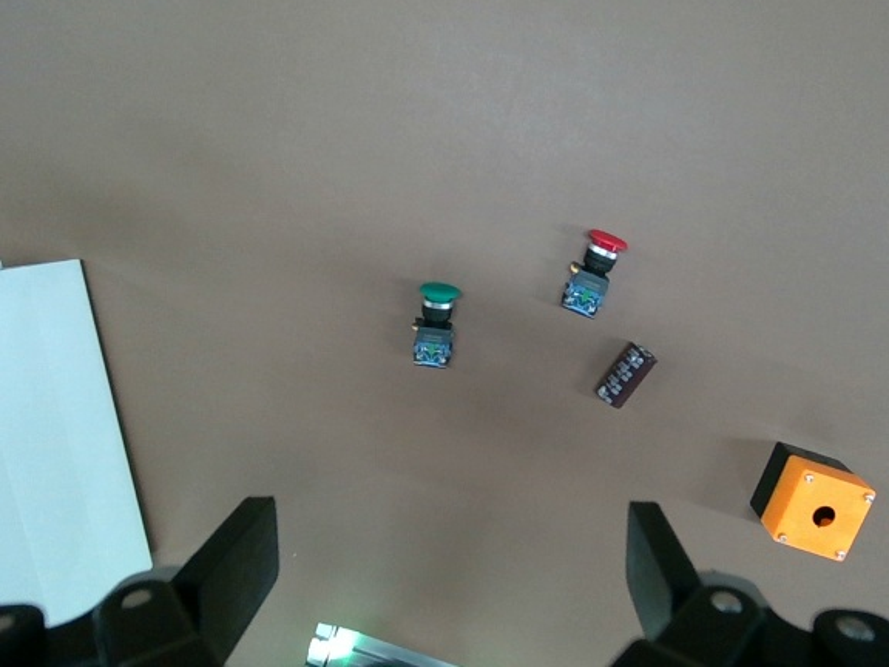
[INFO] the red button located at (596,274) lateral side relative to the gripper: right
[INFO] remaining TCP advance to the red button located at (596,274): 40.7 cm
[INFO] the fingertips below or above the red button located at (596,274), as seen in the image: below
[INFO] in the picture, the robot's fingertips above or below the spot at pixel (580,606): above
